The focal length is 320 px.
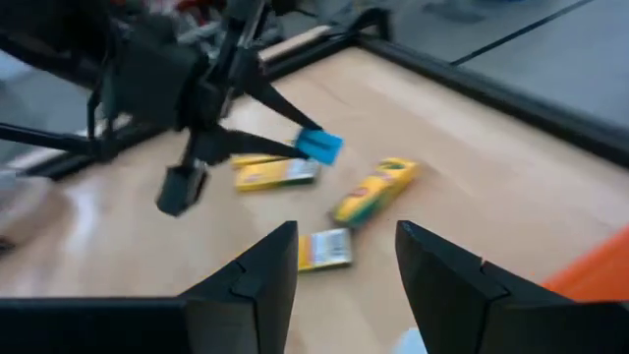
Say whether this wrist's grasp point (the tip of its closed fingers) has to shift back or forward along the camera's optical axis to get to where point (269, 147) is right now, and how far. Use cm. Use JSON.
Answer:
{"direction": "forward", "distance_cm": 13.9}

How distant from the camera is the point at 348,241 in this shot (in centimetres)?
28.8

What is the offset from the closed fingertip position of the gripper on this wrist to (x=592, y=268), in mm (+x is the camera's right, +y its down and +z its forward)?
(139, 30, 61)

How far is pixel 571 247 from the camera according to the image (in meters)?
0.231

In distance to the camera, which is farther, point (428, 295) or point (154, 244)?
point (154, 244)

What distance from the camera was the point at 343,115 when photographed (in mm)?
444

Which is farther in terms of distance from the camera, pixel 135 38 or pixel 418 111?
pixel 418 111

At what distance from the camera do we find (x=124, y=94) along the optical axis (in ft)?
0.698

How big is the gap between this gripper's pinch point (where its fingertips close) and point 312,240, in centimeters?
18.1

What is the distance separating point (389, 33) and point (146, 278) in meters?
0.592

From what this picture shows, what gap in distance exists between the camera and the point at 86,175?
0.519m

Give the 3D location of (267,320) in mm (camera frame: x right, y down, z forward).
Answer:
(-10, 30, 66)

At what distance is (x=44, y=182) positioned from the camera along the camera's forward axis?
0.469m

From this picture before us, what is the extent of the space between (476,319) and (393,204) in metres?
0.249

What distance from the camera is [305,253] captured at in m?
0.278

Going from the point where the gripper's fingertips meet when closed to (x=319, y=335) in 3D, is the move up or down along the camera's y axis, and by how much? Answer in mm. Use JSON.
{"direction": "down", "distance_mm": 97}

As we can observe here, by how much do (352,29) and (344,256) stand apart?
482 millimetres

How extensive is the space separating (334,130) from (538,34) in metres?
2.445

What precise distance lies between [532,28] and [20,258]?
114.02 inches

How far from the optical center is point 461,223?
0.270 metres

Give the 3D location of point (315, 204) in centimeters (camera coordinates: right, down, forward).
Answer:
(0.0, 2.6, 33.4)

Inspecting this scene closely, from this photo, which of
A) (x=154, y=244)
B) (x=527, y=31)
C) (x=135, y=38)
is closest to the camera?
(x=135, y=38)

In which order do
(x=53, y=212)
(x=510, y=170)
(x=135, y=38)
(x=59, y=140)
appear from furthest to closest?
(x=59, y=140), (x=53, y=212), (x=510, y=170), (x=135, y=38)

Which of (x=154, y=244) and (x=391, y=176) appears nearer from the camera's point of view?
(x=391, y=176)

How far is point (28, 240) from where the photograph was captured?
42.3 cm

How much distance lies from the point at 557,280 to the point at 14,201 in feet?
2.029

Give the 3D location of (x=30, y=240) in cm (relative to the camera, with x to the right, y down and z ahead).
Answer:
(-38.5, 8.3, 42.5)
